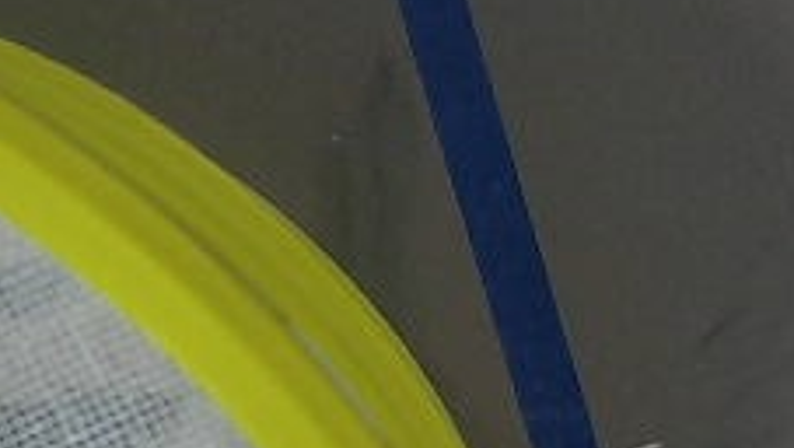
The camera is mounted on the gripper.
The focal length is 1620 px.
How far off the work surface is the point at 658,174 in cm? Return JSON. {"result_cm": 0.0}
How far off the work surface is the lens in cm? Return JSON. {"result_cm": 25.1}
